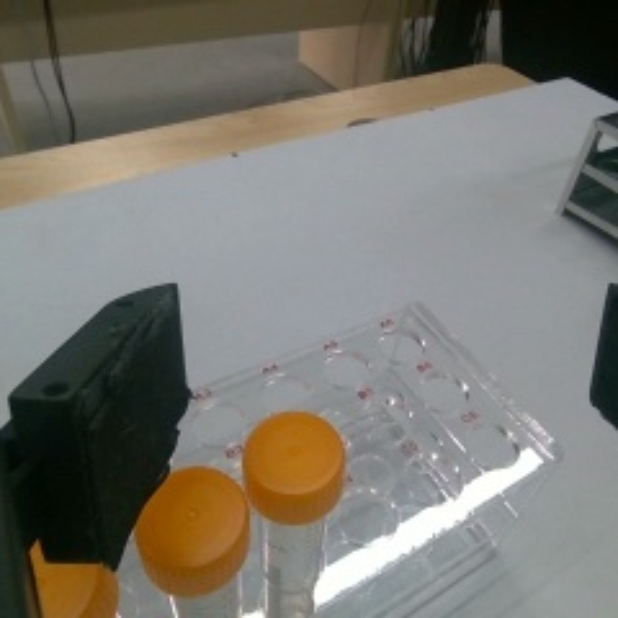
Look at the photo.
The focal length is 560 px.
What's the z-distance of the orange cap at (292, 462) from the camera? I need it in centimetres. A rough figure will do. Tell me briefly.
Seen from the camera, the orange cap at (292, 462) lies at a depth of 11 centimetres.

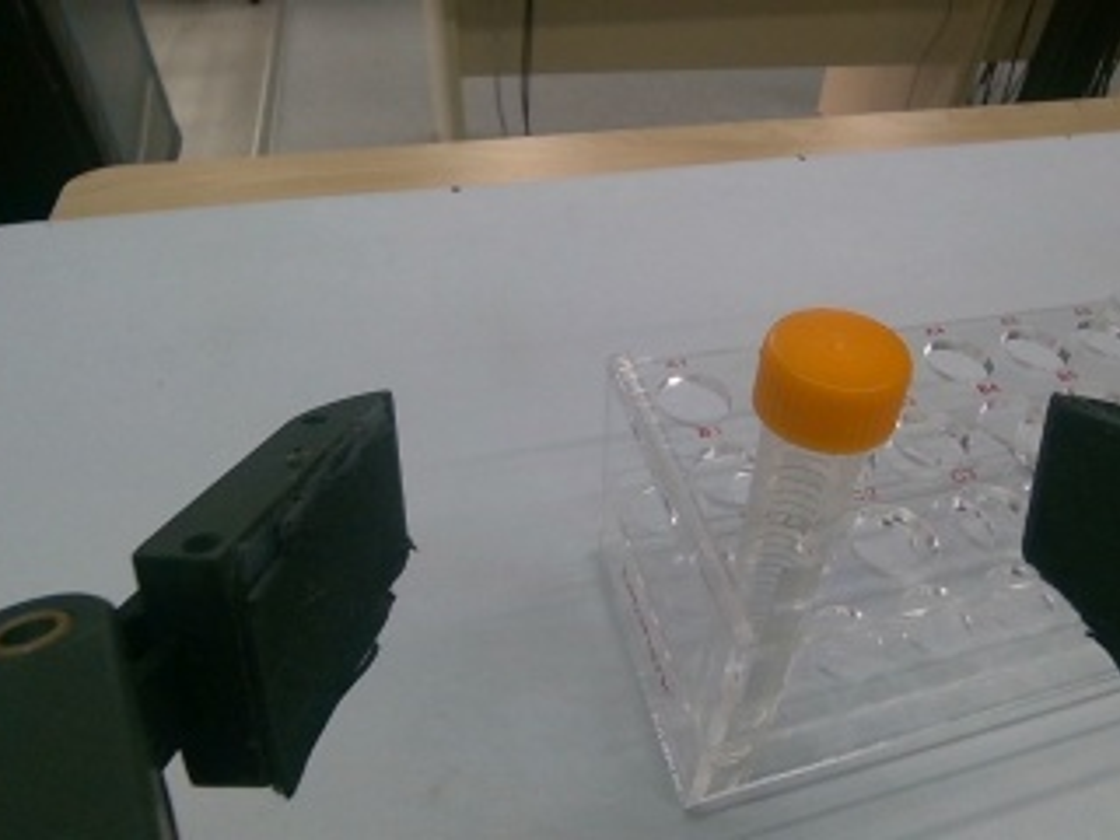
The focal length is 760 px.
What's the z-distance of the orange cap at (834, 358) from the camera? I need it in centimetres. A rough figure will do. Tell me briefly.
Seen from the camera, the orange cap at (834, 358) lies at a depth of 10 centimetres.

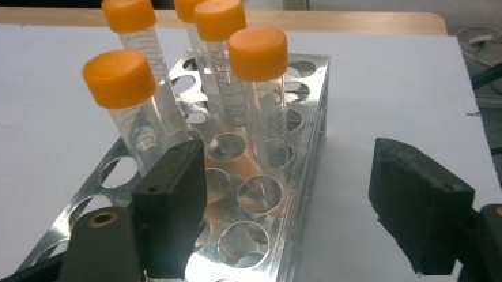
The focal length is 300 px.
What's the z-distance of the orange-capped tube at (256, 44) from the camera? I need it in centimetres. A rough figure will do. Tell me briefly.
Seen from the camera, the orange-capped tube at (256, 44) lies at a depth of 10 centimetres.

